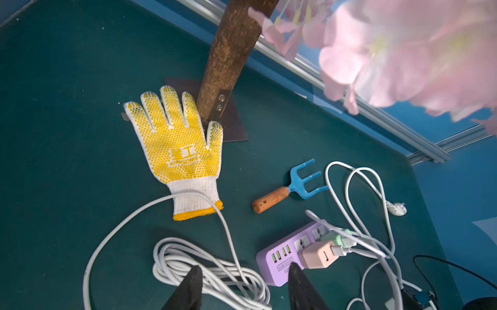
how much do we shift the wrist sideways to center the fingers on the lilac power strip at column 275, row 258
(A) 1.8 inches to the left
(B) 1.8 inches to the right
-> B
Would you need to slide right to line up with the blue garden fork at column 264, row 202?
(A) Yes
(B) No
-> A
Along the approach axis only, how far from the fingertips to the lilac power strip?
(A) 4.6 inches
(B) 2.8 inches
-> A
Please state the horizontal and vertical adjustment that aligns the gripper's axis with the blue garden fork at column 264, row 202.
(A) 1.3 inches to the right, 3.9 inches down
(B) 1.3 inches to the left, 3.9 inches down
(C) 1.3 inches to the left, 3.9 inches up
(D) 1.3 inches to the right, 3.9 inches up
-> A
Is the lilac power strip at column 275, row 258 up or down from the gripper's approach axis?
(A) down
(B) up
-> A
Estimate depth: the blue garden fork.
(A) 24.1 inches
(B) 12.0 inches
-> B
